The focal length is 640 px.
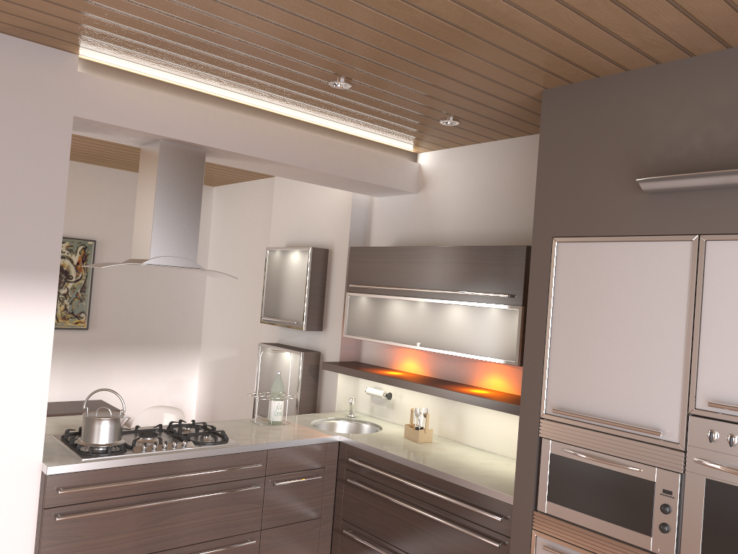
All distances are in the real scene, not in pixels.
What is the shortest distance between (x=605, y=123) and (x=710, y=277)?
745mm

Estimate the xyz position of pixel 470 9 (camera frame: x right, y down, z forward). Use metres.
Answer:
(0.33, -0.87, 2.09)

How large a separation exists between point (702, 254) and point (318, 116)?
2097mm

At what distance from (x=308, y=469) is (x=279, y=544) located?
0.42 m

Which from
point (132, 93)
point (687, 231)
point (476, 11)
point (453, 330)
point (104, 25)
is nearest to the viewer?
point (476, 11)

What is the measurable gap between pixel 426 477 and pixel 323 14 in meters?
2.21

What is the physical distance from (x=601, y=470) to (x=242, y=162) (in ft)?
7.94

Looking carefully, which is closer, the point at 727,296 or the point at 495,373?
the point at 727,296

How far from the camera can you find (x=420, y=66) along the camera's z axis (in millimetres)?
2644

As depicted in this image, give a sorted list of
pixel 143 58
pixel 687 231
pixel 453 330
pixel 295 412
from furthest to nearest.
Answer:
pixel 295 412, pixel 453 330, pixel 143 58, pixel 687 231

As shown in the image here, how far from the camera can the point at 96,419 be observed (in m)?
2.95

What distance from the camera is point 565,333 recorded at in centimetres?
265

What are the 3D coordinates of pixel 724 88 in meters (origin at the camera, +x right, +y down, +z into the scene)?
(1.24, -0.66, 2.23)

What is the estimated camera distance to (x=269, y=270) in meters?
4.97

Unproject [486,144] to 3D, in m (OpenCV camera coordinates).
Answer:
(0.70, -0.79, 3.81)

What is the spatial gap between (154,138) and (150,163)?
0.14m

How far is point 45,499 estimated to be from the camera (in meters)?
2.73

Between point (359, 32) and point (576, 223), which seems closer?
point (359, 32)

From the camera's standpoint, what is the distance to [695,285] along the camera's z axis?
2.26m

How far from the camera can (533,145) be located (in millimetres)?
3550

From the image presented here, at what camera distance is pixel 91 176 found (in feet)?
18.7

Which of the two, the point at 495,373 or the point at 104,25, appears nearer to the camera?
the point at 104,25

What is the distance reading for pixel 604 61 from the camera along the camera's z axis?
8.00ft
